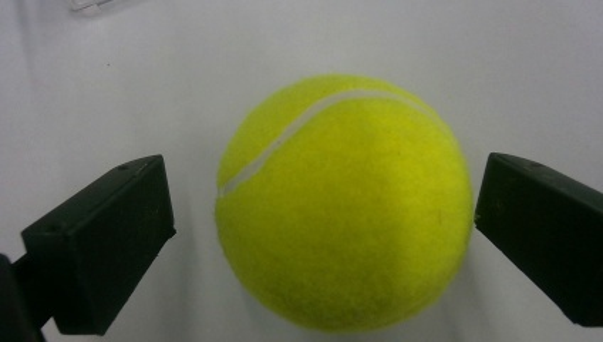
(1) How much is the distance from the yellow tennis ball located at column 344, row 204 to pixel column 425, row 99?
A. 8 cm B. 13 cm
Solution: A
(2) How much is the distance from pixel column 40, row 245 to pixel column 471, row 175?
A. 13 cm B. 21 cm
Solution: A
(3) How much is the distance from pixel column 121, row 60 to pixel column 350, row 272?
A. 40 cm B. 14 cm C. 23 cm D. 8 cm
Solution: B
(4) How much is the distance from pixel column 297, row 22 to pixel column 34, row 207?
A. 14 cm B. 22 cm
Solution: A
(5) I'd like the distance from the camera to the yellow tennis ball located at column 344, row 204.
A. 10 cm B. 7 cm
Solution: B
